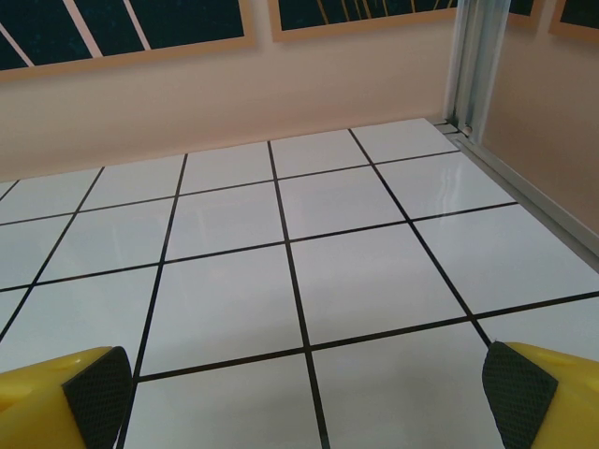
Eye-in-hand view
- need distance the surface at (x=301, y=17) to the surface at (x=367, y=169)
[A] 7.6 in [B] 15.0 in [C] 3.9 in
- A
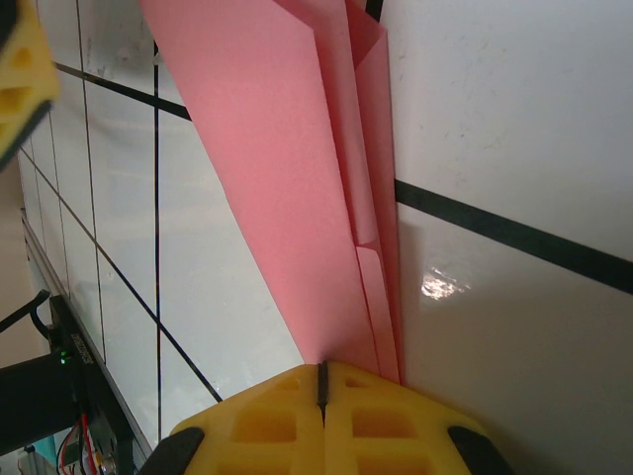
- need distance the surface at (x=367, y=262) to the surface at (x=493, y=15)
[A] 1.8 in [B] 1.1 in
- A
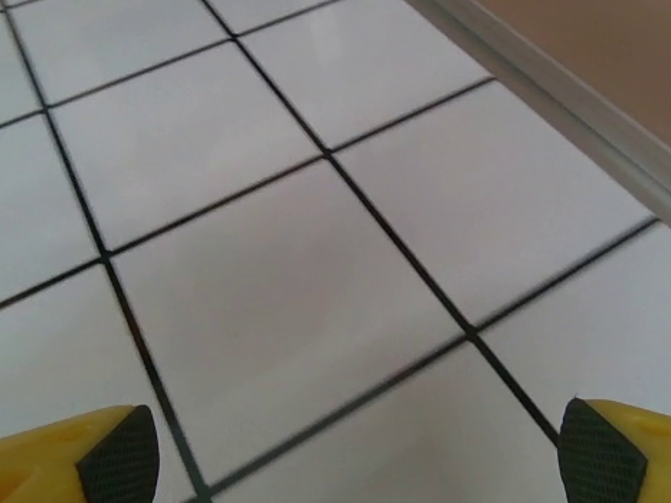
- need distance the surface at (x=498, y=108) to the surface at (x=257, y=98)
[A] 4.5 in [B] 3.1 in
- A
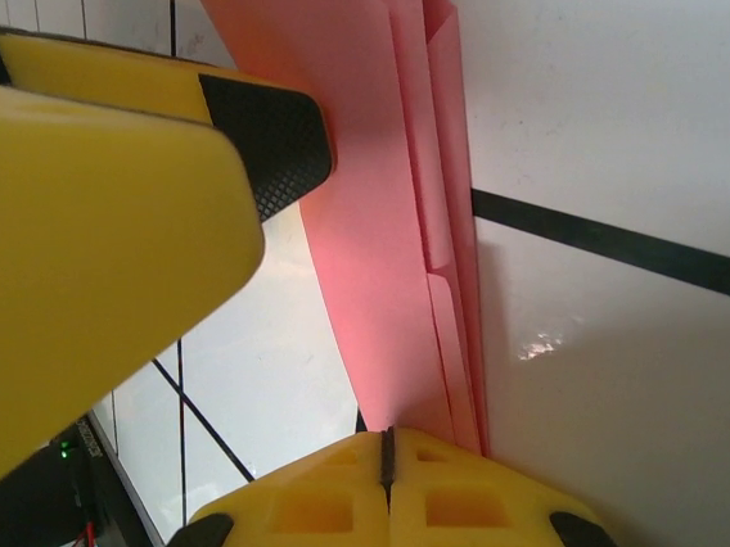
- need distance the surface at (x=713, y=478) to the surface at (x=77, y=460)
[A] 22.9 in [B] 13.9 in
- B
